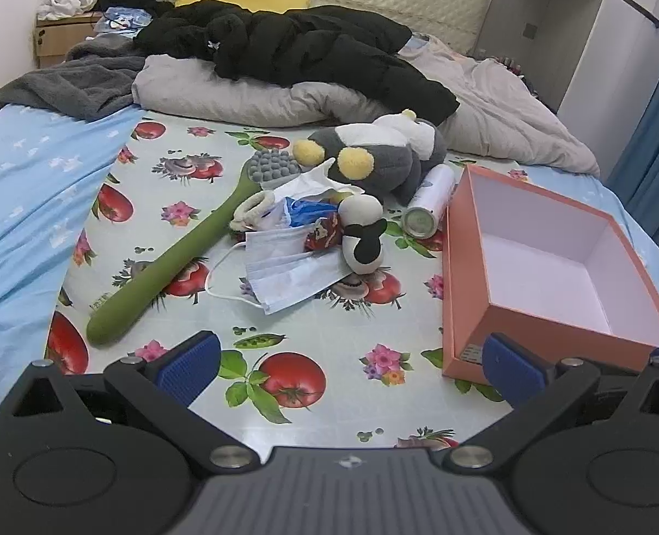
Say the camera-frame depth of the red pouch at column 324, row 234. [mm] 523 millimeters.
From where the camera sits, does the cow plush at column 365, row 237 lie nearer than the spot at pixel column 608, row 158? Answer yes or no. Yes.
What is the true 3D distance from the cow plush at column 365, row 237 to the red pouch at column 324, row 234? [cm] 5.3 centimeters.
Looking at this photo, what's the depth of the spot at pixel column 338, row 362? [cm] 43.7 centimeters.
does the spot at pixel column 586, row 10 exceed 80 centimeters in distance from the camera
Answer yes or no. Yes.
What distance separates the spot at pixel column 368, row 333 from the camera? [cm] 47.7 centimeters.
